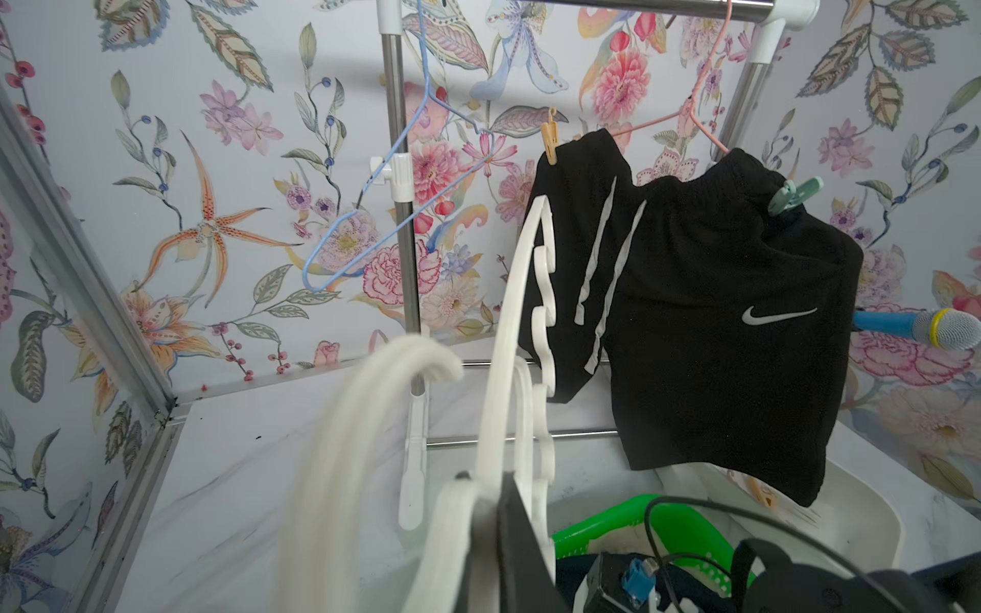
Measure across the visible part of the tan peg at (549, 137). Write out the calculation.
Actual size ≈ 7.4 cm
Opposite edges: (548, 113), (552, 164)
Size in pixels = √((552 − 548)² + (164 − 113)²) = 51 px
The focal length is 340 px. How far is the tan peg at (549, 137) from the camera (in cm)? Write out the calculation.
Depth = focal length × actual size / size in pixels = 340 × 7.4 / 51 = 49.3 cm
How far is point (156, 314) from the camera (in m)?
0.55
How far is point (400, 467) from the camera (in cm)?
51.5
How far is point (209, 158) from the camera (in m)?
0.48
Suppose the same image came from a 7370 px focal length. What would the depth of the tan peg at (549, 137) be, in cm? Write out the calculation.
Depth = focal length × actual size / size in pixels = 7370 × 7.4 / 51 = 1069.4 cm
